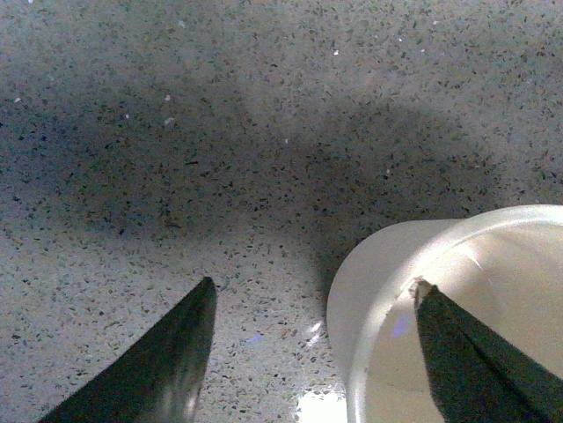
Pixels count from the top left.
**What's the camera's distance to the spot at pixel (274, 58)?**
Approximately 16.7 centimetres.

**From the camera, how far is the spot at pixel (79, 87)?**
Approximately 16.7 centimetres.

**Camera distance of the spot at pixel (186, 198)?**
Around 16.6 centimetres.

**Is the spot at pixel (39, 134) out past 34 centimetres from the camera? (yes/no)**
No

